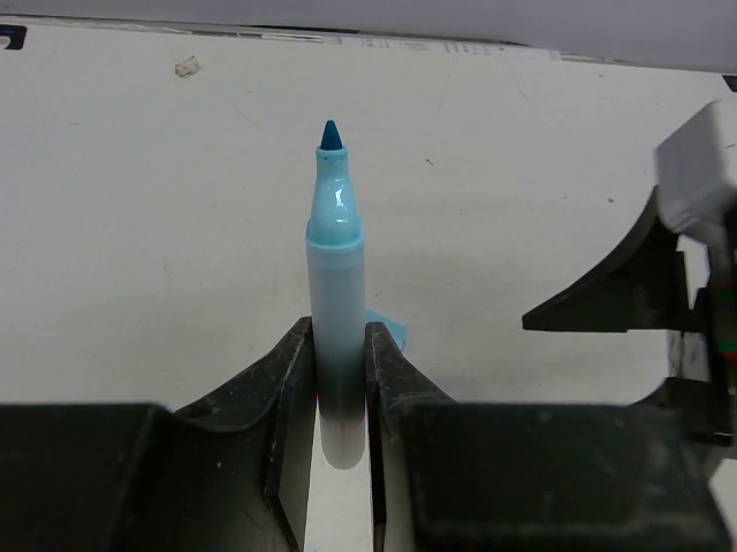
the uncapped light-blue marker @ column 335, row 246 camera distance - 0.104 meters.
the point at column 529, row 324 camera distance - 0.287 meters.
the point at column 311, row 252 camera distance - 0.107 meters.
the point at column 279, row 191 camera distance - 0.418 meters.
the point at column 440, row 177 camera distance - 0.459 meters.
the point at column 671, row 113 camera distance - 0.575 meters.
